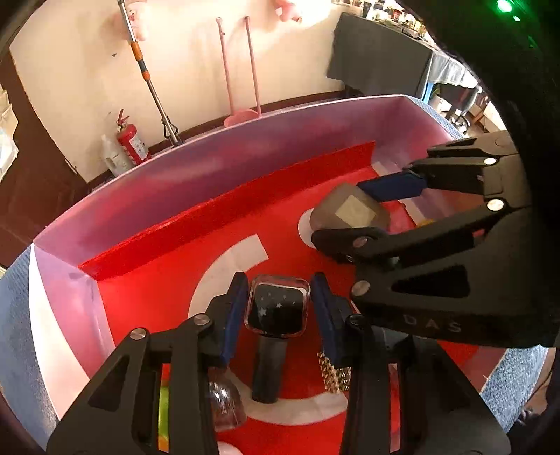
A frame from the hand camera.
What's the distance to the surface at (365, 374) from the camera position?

~4.8 cm

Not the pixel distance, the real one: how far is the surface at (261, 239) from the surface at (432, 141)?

~15.9 cm

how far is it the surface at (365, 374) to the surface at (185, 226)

~12.1 cm

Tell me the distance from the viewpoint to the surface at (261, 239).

~14.4 cm

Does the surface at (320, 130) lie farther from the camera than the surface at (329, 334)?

yes

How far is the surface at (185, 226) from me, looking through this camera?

~12.6 cm

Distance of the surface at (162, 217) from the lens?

~11.7 cm

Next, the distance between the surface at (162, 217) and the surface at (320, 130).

~11.1 cm

